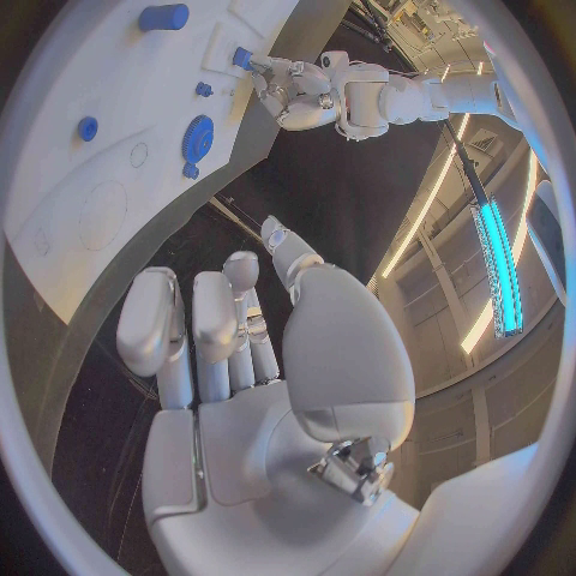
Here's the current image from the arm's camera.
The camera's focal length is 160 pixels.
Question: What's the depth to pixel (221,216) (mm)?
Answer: 802 millimetres.

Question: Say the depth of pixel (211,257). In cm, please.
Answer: 77.2 centimetres.

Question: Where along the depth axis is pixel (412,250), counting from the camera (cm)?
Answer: 209.7 centimetres.

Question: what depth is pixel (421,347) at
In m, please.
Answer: 1.876 metres.

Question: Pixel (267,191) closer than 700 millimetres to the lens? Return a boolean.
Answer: False

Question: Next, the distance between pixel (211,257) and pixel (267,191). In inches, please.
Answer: 20.3 inches.

